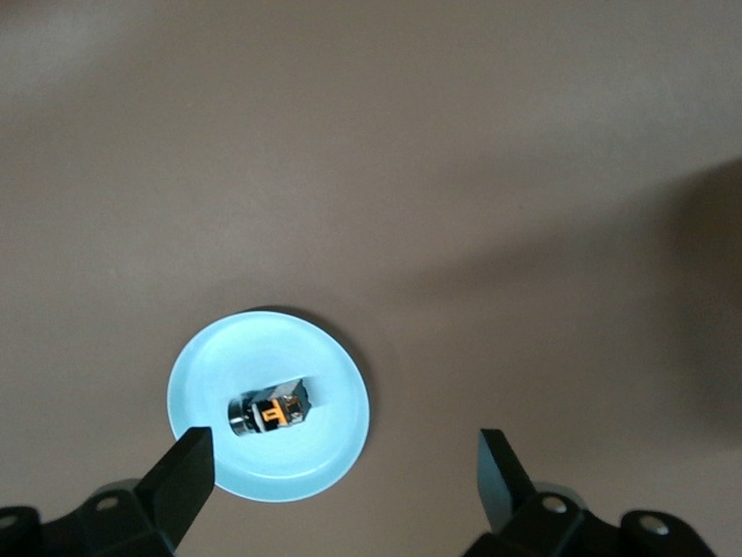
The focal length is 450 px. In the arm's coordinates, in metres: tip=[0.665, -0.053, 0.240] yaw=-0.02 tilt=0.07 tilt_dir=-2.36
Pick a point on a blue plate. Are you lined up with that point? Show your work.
Blue plate: at (336, 448)
Where the gripper would land: (376, 315)
Gap right in the image ≈ -0.038 m
Gap up in the image ≈ -0.126 m
Image right, in the arm's axes = (cos(yaw), sin(yaw)) = (cos(-0.02), sin(-0.02)) = (1.000, -0.020)
Image up, in the arm's axes = (-sin(yaw), cos(yaw)) = (0.020, 1.000)
Move = gap right * image right + gap up * image up = -0.038 * (1.000, -0.020) + (-0.126) * (0.020, 1.000) = (-0.041, -0.125) m
New position = tip + move = (0.665, -0.053) + (-0.041, -0.125) = (0.624, -0.178) m
Length of the move = sqrt((-0.041)^2 + (-0.125)^2) = 0.132 m
Lined up (within 0.02 m)? 0.132 >= 0.02, so no
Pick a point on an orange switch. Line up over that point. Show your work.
Orange switch: at (274, 410)
Where the gripper would land: (376, 315)
Gap right in the image ≈ -0.088 m
Gap up in the image ≈ -0.076 m
Image right, in the arm's axes = (cos(yaw), sin(yaw)) = (cos(-0.02), sin(-0.02)) = (1.000, -0.020)
Image up, in the arm's axes = (-sin(yaw), cos(yaw)) = (0.020, 1.000)
Move = gap right * image right + gap up * image up = -0.088 * (1.000, -0.020) + (-0.076) * (0.020, 1.000) = (-0.090, -0.074) m
New position = tip + move = (0.665, -0.053) + (-0.090, -0.074) = (0.575, -0.127) m
Length of the move = sqrt((-0.090)^2 + (-0.074)^2) = 0.117 m
Lined up already (within 0.02 m)? 0.117 >= 0.02, so no
